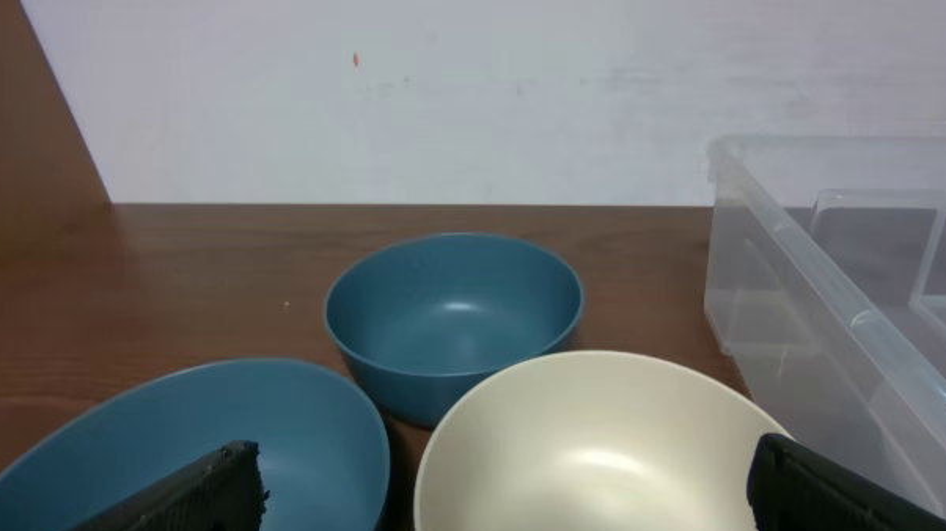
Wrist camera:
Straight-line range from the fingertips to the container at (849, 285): 7.0 inches.
